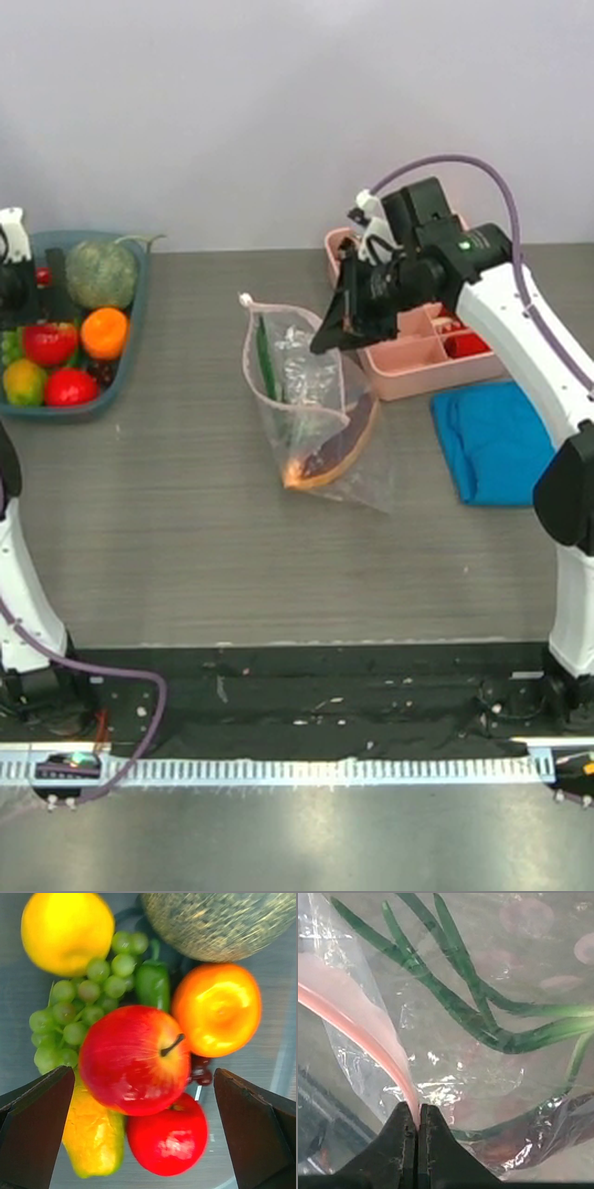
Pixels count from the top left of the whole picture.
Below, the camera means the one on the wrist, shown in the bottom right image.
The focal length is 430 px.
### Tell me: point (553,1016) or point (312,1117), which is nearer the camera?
Point (553,1016)

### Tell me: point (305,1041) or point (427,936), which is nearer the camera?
Point (427,936)

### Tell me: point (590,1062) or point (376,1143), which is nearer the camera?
Point (376,1143)

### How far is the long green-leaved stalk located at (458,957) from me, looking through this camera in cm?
About 38.1 centimetres

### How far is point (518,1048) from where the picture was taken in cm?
About 35.3 centimetres

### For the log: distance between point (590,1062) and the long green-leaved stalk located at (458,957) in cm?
About 14.1 centimetres

